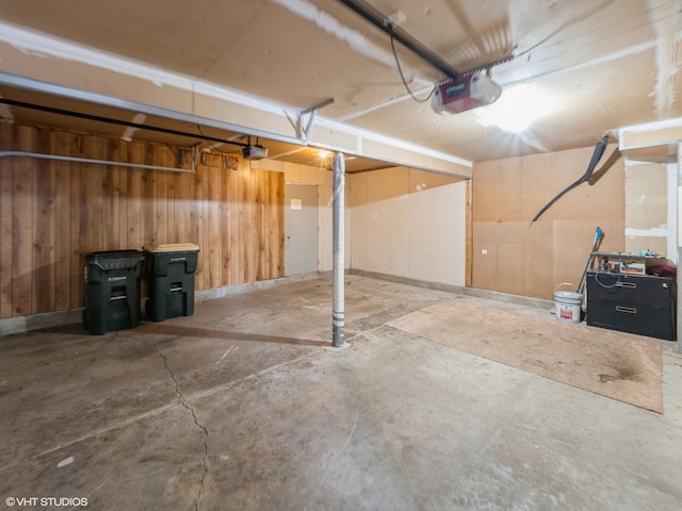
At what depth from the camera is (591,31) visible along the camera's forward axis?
1831mm

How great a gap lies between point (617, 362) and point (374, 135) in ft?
11.2

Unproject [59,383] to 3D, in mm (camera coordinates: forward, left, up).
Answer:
(2604, 2307, -1051)

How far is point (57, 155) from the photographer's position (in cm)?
382

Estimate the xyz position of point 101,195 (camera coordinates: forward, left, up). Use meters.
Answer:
(4.27, 3.21, 0.81)

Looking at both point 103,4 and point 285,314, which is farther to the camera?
point 285,314

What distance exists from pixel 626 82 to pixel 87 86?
3.84 m

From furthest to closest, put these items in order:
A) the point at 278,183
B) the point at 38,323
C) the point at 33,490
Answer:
the point at 278,183 > the point at 38,323 > the point at 33,490

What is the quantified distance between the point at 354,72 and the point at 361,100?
0.52 meters

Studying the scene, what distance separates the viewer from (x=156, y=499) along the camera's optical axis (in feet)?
5.05

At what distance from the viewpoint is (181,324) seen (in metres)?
4.09

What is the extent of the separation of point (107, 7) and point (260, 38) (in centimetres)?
77

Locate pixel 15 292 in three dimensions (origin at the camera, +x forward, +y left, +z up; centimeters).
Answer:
(370, 379, -43)

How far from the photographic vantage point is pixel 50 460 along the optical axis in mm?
1779

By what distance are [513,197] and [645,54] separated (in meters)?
3.41

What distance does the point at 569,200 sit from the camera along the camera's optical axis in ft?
15.6

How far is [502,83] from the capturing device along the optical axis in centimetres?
251

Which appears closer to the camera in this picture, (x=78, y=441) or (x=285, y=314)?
(x=78, y=441)

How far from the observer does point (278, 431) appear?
6.70 ft

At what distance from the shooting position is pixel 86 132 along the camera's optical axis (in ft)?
13.3

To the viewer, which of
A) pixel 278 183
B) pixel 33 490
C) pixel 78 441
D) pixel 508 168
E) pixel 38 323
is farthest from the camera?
pixel 278 183

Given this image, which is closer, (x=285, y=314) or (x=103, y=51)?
(x=103, y=51)

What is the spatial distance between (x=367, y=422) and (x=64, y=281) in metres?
4.17
